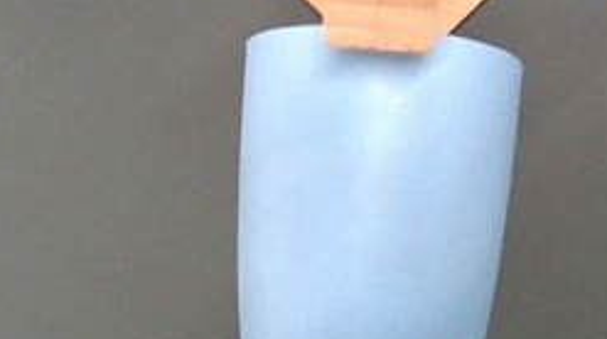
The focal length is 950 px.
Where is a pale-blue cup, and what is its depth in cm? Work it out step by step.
Location: (377, 153)
Edge pixels: (238, 240), (498, 258)
Size in pixels = √((498 − 238)² + (258 − 240)²) = 261 px
Real size ≈ 6.9 cm
Distance from the camera = focal length × real size ÷ size in pixels = 950 × 6.9 ÷ 261 = 25.1 cm
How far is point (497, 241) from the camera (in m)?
0.25
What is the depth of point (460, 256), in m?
0.24
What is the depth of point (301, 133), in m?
0.24
